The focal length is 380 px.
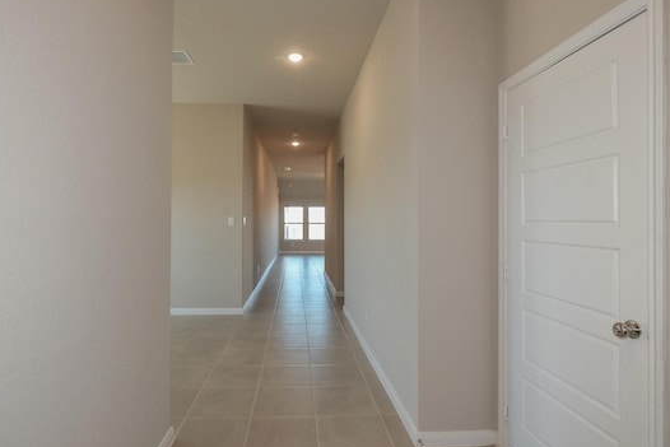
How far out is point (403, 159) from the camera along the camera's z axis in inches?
99.6

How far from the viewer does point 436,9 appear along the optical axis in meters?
2.18

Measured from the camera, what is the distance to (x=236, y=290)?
17.2 feet

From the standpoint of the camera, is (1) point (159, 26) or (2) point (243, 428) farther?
(2) point (243, 428)

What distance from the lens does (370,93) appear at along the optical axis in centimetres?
364

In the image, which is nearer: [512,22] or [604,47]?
[604,47]

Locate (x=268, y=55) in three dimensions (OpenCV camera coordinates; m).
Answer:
(-0.66, -1.64, 3.72)

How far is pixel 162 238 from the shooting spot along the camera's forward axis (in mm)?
2027

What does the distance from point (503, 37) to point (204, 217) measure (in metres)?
4.21

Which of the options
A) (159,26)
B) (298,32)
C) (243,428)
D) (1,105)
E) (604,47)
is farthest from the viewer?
(298,32)

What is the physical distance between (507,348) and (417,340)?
1.57 feet

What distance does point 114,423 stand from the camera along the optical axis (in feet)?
4.77

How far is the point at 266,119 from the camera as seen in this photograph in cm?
601

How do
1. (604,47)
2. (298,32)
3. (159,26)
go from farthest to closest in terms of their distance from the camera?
(298,32), (159,26), (604,47)

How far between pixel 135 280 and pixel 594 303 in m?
1.93

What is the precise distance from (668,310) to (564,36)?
1156mm

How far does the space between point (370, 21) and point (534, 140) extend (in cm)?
185

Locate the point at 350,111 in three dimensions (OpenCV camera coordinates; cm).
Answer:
(19, -142, 488)

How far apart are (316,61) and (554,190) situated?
2850mm

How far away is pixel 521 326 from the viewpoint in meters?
2.04

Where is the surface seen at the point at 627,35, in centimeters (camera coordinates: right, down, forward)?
(102, -66, 140)

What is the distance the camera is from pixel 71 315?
1.18 meters

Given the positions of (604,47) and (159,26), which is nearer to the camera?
(604,47)
